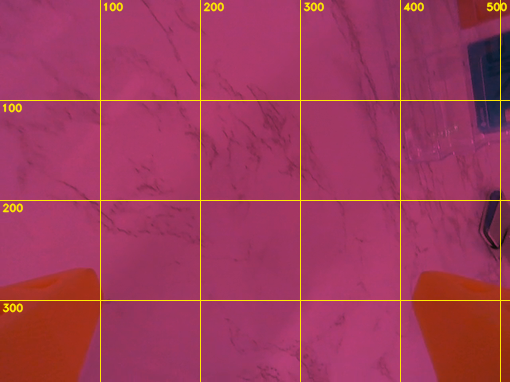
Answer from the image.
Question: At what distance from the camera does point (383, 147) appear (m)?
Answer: Its depth is about 0.297 metres.

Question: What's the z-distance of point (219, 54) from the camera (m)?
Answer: Estimated at 0.191 metres.

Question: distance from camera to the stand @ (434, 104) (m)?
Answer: Somewhere near 0.351 metres.

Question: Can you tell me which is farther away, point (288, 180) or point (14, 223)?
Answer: It's point (288, 180).

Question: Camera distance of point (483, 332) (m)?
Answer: Depth: 0.067 metres.

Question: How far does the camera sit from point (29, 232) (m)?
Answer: About 0.137 metres from the camera.

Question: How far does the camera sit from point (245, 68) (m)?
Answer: The depth is 0.203 metres.

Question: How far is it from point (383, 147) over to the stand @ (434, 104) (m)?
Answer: Around 0.114 metres, point to point.

